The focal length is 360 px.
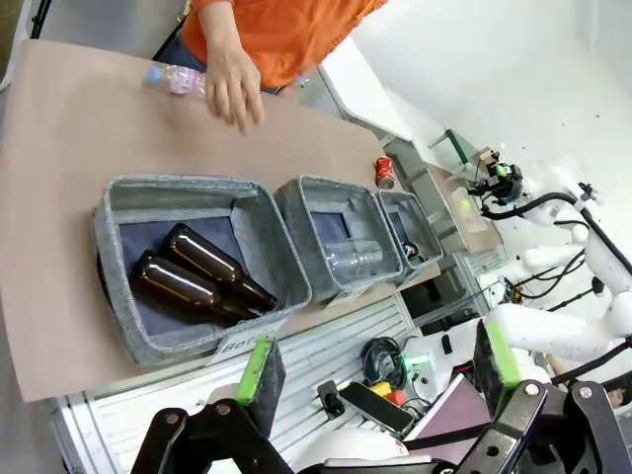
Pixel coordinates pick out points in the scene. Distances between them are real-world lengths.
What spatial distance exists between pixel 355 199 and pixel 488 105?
3.051 meters

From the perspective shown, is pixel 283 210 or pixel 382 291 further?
pixel 382 291

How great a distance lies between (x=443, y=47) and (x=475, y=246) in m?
1.533

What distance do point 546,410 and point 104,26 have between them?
7.553 feet

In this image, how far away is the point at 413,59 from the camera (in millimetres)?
2419

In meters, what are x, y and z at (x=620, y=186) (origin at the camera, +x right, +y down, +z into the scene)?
(2.776, -0.513, 2.389)

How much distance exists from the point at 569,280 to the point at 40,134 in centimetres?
309.4

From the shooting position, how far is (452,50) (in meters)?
2.380

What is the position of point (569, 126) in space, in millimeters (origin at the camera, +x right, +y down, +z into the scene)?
(2382, -1087, 2658)

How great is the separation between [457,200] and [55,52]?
2.126m

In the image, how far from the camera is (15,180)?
0.352 metres

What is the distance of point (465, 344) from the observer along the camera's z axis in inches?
35.58

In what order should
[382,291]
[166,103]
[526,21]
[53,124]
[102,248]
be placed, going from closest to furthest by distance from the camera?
1. [102,248]
2. [53,124]
3. [166,103]
4. [382,291]
5. [526,21]

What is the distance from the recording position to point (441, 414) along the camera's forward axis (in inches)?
37.51

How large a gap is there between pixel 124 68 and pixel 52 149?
0.855ft

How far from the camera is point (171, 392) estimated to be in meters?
0.528

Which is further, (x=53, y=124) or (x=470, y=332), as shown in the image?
(x=470, y=332)

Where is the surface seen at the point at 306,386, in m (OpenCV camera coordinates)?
(-0.021, 0.317, 0.745)

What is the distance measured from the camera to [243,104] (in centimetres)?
52.3

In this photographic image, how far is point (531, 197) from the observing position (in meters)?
0.859

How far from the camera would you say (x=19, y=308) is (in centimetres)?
30.5

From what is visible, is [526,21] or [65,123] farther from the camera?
[526,21]

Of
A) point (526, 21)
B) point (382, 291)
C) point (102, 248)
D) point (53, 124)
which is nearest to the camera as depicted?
point (102, 248)
